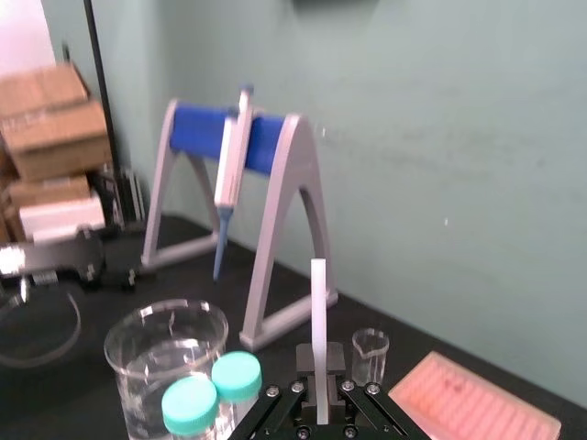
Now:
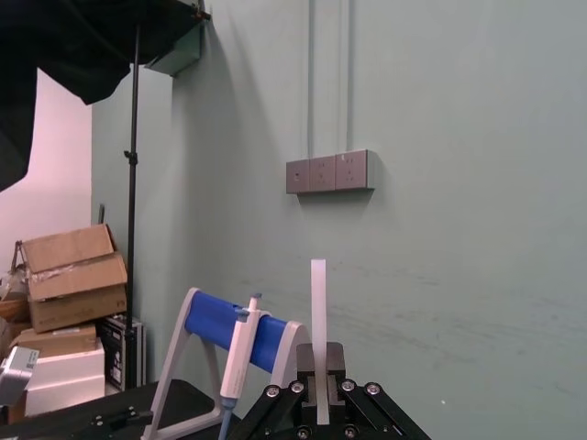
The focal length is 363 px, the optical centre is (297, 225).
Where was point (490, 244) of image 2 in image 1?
[528, 35]
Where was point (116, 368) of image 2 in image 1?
[115, 215]
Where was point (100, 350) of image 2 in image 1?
[95, 198]
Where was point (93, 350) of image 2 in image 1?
[88, 198]
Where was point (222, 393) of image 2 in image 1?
[216, 202]
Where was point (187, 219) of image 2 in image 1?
[163, 48]
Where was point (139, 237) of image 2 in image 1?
[114, 78]
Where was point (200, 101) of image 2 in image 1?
out of view
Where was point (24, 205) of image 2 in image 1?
out of view
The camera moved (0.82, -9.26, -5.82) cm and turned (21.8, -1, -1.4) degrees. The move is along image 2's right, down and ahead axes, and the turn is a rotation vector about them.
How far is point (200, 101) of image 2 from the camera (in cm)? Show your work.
In image 1: out of view, so can't triangulate
Estimated depth ≈ 138.0 cm
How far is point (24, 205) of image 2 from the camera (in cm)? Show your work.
In image 1: out of view, so can't triangulate
Estimated depth ≈ 216.9 cm
